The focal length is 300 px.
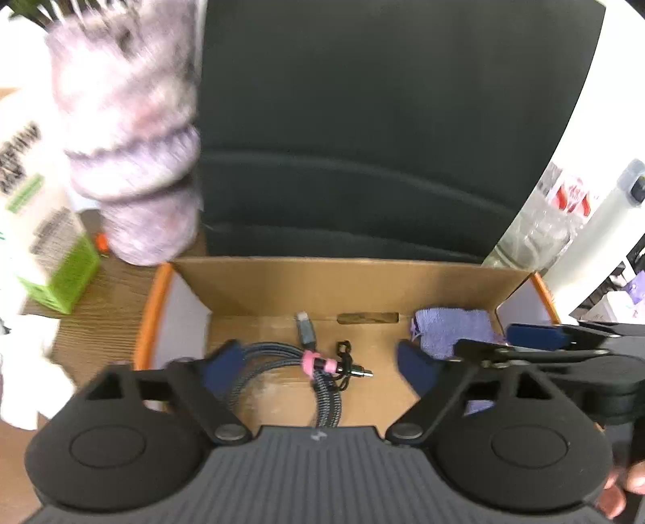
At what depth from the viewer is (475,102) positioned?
6.12 inches

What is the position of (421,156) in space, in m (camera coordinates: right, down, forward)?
(0.070, -0.079, 0.190)

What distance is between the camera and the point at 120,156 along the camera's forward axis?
0.556 ft

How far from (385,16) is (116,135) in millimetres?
186

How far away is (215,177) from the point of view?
201 millimetres

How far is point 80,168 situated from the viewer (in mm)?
166

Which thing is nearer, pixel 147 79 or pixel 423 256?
pixel 147 79

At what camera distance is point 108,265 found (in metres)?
0.260

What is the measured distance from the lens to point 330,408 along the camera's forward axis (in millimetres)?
196

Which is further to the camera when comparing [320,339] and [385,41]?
[320,339]

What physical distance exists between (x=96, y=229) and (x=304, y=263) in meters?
0.271

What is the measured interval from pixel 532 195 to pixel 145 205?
42.3 cm

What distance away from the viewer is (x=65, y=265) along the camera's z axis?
203 mm

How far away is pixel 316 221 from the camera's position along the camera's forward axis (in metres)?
0.234

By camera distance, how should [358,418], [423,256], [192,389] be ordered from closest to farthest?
[192,389], [358,418], [423,256]

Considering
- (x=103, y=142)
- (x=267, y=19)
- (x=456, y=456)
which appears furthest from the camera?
(x=103, y=142)

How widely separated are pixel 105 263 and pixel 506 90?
1.268 feet

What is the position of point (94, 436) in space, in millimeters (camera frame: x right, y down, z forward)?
(-50, 37, 45)

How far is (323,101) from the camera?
0.165 meters

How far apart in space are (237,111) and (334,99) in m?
0.061

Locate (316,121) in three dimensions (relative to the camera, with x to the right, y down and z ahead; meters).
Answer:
(-0.003, -0.095, 0.174)

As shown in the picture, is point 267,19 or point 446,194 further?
point 446,194

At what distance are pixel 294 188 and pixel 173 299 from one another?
116mm
